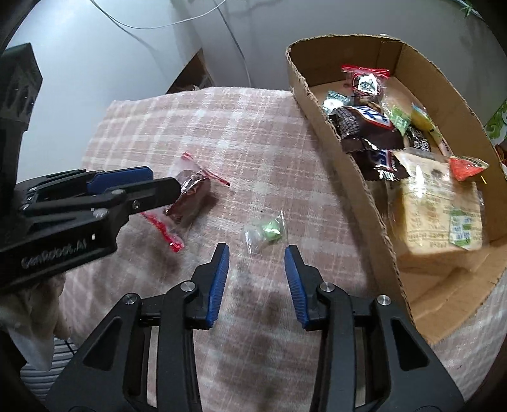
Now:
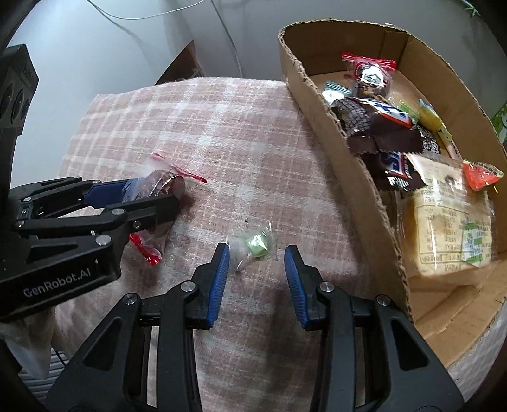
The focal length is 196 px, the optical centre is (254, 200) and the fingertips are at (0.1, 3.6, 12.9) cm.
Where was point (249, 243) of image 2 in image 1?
[264, 229]
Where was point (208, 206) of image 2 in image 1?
[228, 199]
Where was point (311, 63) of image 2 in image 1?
[315, 75]
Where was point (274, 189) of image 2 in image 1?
[284, 184]
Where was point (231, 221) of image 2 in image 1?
[248, 212]
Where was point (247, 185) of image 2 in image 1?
[262, 181]
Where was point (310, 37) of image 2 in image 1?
[313, 52]
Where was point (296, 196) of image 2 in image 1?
[303, 190]
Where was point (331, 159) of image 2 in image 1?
[331, 158]
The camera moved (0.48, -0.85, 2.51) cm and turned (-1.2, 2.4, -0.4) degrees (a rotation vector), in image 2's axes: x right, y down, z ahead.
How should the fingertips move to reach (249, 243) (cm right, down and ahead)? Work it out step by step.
In image 1: (264, 229)
Lens distortion: small
Corrected for the turn = (264, 229) rotated by (1.2, -2.4, 0.4) degrees = (256, 225)
Disparity in y = 225 - 243 = -18 px
Pixels from centre = 225 - 200 = 25 px
Depth = (focal length * move down - pixels from centre * move ahead) / disparity = (196 * (-0.85) - 25 * 2.51) / (-18) = (-166.6 - 62.75) / (-18) = -229.35 / (-18) = 12.7 cm
Right of the camera = (x - centre x) * depth / focal length = (249 - 254) * 12.7 / 196 = -0.3 cm
Down from the camera = (y - centre y) * depth / focal length = (243 - 200) * 12.7 / 196 = 2.8 cm
From the fingertips = (right, down, depth) - fingertips = (-0.3, 2.8, 12.7) - (0.1, 3.6, 12.9) = (-0.4, -0.8, -0.2) cm
Between the fingers? yes
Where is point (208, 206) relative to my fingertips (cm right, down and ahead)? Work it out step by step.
In image 1: (228, 199)
Lens distortion: small
Corrected for the turn = (228, 199) rotated by (1.2, -2.4, 0.4) degrees = (220, 195)
Disparity in x = 220 - 208 = 12 px
Pixels from centre = 220 - 254 = -34 px
Depth = (focal length * move right - pixels from centre * move ahead) / disparity = (196 * 0.48 - (-34) * 2.51) / 12 = (94.08 - (-85.34)) / 12 = 179.42 / 12 = 15.0 cm
Right of the camera = (x - centre x) * depth / focal length = (208 - 254) * 15.0 / 196 = -3.5 cm
Down from the camera = (y - centre y) * depth / focal length = (206 - 200) * 15.0 / 196 = 0.5 cm
From the fingertips = (right, down, depth) - fingertips = (-3.5, 0.5, 15.0) - (0.1, 3.6, 12.9) = (-3.6, -3.1, 2.1) cm
Between the fingers? no
